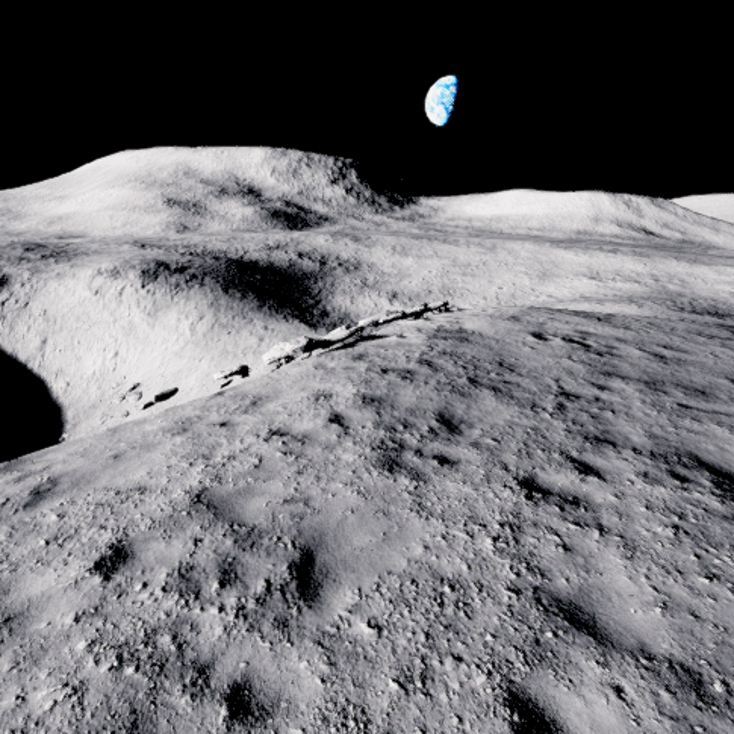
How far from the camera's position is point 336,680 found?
142 inches

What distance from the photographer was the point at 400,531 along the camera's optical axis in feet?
17.5

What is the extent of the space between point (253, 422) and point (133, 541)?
11.8ft

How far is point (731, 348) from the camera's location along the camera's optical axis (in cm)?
1343

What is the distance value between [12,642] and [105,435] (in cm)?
518

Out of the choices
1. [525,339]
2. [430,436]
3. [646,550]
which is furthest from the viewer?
[525,339]

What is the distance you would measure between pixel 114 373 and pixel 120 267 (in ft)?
78.7

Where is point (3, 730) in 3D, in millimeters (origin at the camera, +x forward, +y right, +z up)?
(3407, -2355, -2386)

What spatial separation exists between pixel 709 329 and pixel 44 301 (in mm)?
79407

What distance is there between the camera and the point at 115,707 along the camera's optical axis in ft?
11.5

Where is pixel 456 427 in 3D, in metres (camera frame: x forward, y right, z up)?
(8.05, 1.54, -1.03)

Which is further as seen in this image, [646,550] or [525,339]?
[525,339]

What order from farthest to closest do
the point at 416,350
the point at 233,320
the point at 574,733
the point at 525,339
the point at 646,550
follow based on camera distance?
the point at 233,320, the point at 525,339, the point at 416,350, the point at 646,550, the point at 574,733

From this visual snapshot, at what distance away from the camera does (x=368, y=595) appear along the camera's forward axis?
4.42 metres

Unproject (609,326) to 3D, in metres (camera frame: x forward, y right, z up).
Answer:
(16.88, 8.88, 1.48)

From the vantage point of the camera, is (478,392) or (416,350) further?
(416,350)

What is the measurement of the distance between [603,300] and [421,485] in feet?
218

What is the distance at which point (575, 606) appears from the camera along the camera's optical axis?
4173 mm

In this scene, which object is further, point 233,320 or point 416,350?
point 233,320

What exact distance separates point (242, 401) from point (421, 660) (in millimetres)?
7441

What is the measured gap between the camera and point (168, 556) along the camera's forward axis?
5.07m

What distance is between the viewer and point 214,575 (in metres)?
4.77

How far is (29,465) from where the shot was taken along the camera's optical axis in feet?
25.4
